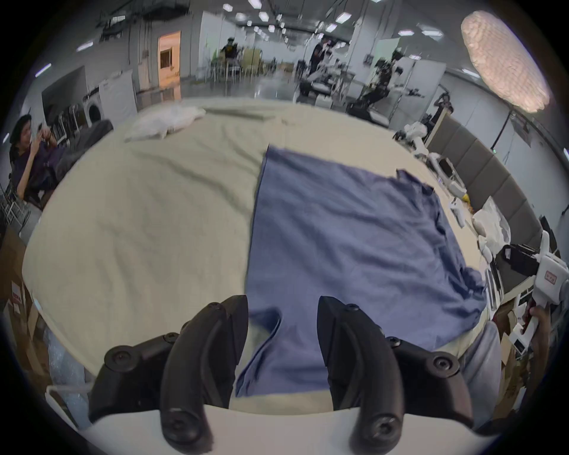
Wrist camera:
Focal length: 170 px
What's the depth of the spot at (x=337, y=178) in this frame? (Unit: cm) No need to be exact. Write numbers in words.
thirty-five centimetres
does the spot at (x=164, y=235) sit closer to the lens than the spot at (x=306, y=81) does
Return a boolean.
true
Can you measure the spot at (x=300, y=169) to the spot at (x=358, y=105)? (Unit: cm) No need to be exact. Write numbers in words.
two hundred sixty-two centimetres
